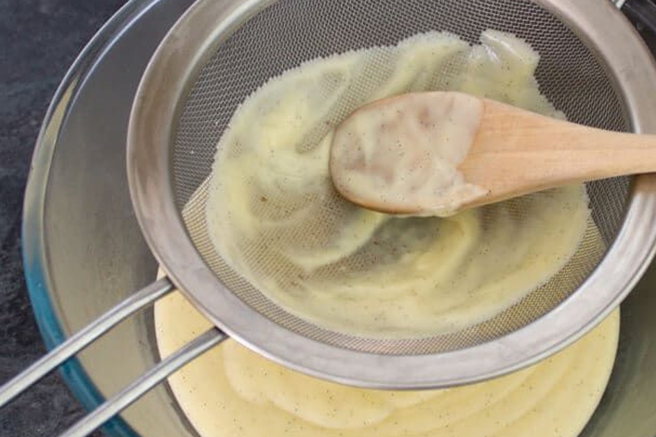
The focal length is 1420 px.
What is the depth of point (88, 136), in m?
0.50
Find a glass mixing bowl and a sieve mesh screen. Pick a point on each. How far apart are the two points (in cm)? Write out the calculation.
Glass mixing bowl: at (117, 262), depth ~ 50.7 cm
Sieve mesh screen: at (371, 28), depth ~ 53.9 cm
Difference across the image ~ 12.6 cm
Depth difference = 53.9 - 50.7 = 3.2 cm
Straight-line distance = sqrt(difference across the image**2 + depth difference**2) = sqrt(12.6**2 + 3.2**2) = 13.0 cm
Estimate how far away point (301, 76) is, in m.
0.54
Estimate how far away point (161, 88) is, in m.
0.48
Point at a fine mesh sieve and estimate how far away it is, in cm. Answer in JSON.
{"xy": [386, 14], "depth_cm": 53.5}
